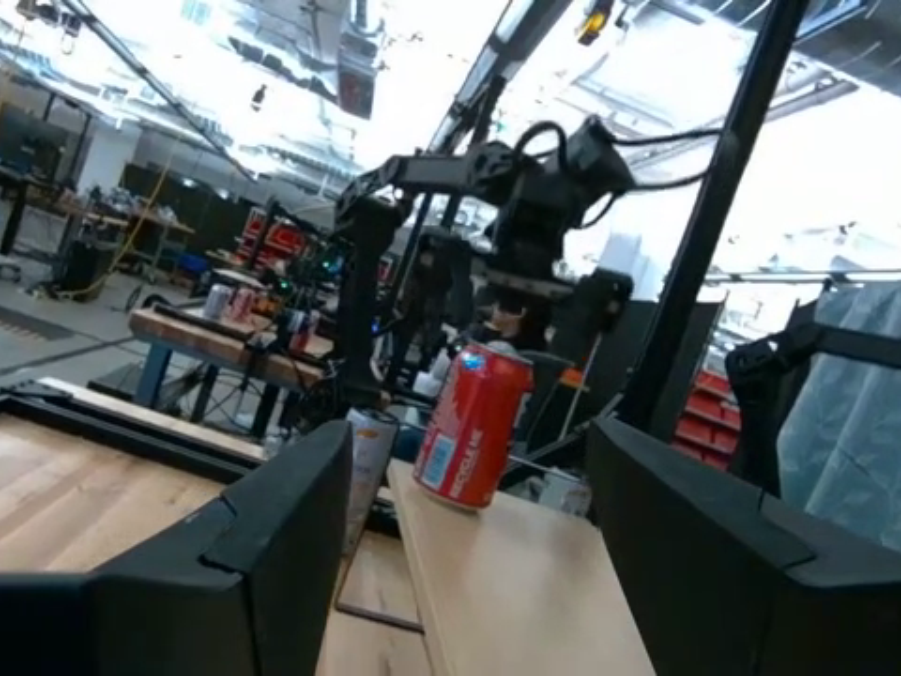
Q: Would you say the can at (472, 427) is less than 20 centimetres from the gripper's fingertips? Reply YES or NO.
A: NO
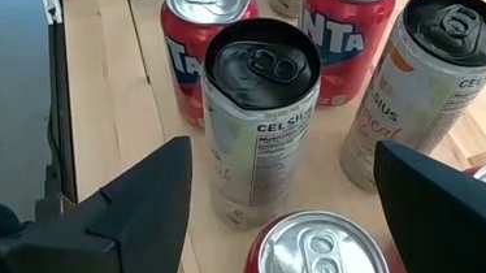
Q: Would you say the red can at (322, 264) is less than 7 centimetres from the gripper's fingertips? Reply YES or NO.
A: NO
